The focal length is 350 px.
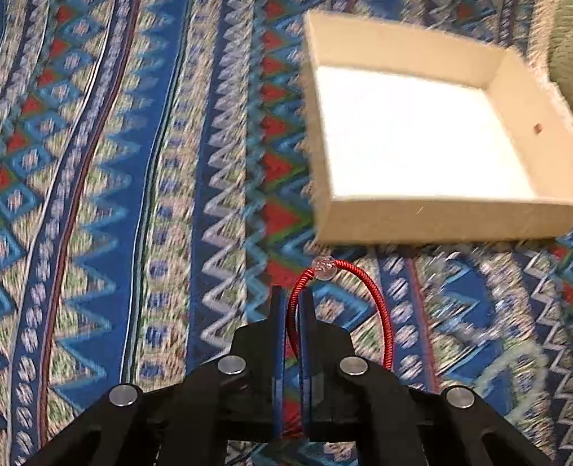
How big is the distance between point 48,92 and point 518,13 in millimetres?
517

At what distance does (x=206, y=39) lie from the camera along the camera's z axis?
10.79 inches

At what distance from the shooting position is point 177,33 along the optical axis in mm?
269

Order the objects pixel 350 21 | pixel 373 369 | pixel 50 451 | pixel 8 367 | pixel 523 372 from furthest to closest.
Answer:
pixel 350 21, pixel 523 372, pixel 8 367, pixel 373 369, pixel 50 451

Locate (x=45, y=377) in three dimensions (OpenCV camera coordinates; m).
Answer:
(-0.130, 0.081, 0.144)

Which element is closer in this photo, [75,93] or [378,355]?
[378,355]

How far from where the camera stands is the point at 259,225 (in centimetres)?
20.1

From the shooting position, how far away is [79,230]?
18.8 centimetres

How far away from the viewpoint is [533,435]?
0.472 feet

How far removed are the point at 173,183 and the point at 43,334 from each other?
0.408 feet

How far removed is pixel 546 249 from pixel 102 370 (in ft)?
0.989

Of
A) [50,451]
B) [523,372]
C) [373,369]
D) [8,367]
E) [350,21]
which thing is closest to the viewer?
[50,451]

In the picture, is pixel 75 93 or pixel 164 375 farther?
pixel 75 93

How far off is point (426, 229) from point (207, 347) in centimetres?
13.5

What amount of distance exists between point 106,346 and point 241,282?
82mm

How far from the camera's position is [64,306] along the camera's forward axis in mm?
166

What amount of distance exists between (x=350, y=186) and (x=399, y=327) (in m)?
0.093

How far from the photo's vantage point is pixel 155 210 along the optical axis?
0.201 m

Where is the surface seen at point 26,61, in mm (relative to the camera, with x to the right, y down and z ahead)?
(-255, -162, 237)

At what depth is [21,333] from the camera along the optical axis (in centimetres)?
15.3

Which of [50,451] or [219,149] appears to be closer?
[50,451]

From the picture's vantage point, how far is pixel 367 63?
0.273 m

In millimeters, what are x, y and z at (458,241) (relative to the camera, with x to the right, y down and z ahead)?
(110, 7, 204)
